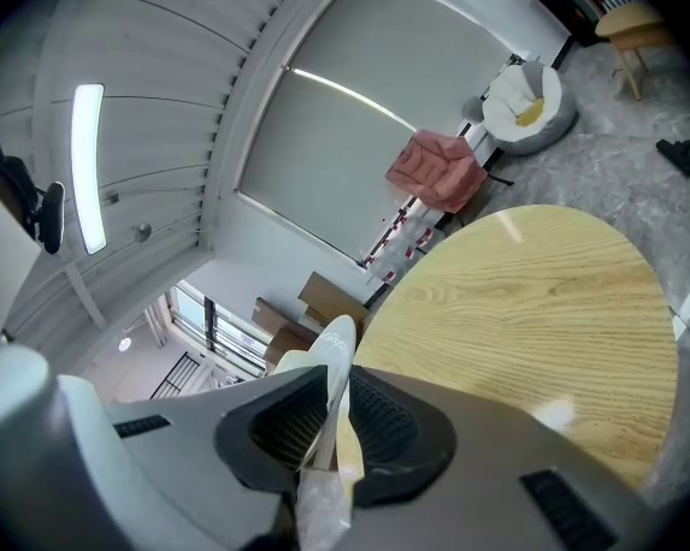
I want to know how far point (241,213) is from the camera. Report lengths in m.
2.27

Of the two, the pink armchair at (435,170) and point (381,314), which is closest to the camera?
point (381,314)

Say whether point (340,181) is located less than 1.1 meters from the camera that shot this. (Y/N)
N

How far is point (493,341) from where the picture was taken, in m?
0.18

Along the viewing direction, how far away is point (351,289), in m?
2.56

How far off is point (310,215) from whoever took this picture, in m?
2.30

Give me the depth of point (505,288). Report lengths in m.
0.21

